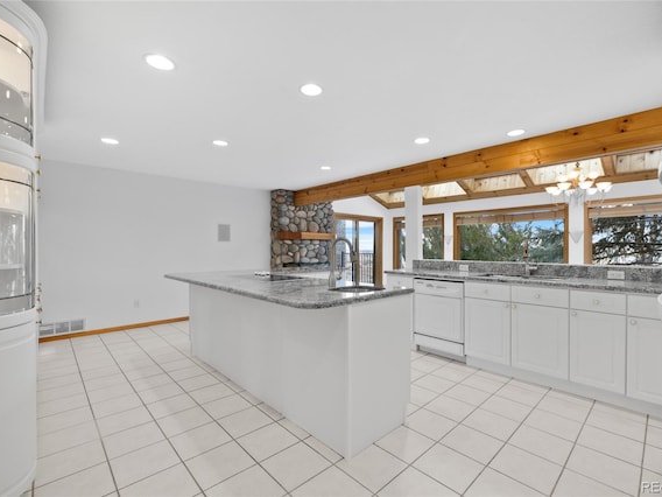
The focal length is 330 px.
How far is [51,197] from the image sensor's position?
453 centimetres

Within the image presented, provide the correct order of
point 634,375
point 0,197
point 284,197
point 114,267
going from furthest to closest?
point 284,197
point 114,267
point 634,375
point 0,197

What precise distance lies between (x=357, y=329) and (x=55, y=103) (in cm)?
298

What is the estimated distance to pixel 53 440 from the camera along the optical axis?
2168 mm

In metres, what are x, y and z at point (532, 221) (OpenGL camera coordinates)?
(4.05, 0.55, -6.41)

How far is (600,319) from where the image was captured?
247 cm

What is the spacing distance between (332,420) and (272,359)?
716mm

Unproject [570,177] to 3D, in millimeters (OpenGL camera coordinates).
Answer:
(3445, 1013, -4562)

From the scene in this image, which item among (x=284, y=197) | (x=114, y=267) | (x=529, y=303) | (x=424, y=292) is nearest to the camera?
(x=529, y=303)

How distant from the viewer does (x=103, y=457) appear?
198 cm

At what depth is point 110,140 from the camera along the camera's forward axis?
3.65 meters

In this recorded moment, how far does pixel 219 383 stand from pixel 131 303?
3.01 metres

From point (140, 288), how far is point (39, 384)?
2.30 m

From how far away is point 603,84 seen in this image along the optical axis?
2232 mm

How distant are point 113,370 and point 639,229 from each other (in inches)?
313

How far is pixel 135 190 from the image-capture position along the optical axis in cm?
519

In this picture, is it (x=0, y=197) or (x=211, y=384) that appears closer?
(x=0, y=197)

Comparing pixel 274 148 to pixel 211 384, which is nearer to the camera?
pixel 211 384

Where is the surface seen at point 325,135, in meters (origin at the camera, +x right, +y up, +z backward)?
(-0.05, 1.16, -3.39)

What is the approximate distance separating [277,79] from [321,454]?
242cm

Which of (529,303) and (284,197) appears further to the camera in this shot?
(284,197)

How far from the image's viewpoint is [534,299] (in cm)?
282

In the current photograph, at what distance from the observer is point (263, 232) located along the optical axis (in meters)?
6.68
